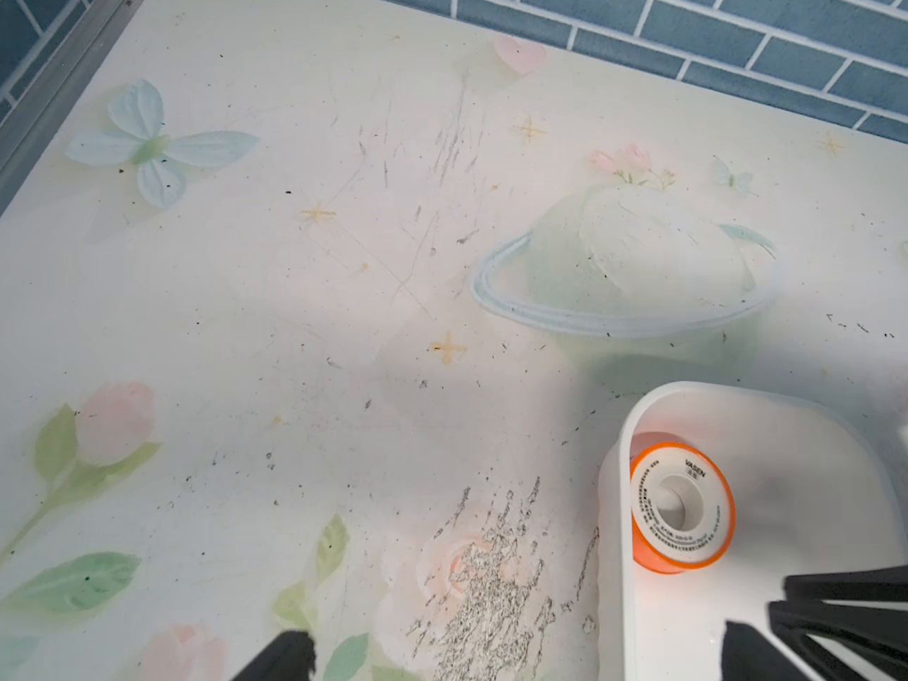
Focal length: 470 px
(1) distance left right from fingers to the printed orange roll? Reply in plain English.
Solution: I'd say 4.1 inches right.
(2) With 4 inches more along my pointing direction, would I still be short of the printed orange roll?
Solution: yes
